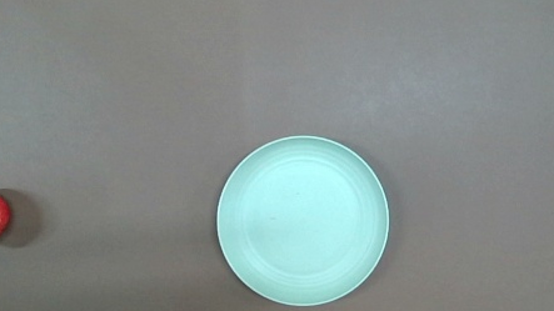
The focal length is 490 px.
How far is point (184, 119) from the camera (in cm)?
64.1
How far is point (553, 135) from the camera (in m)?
0.654
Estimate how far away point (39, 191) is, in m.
0.646
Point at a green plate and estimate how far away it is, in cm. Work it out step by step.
Pixel: (302, 211)
Edges: (218, 221), (388, 221)
Size in the image = 388 - 218 = 170 px
True size: about 22.4 cm
Depth = focal length * true size / size in the image = 490 * 22.4 / 170 = 64.6 cm
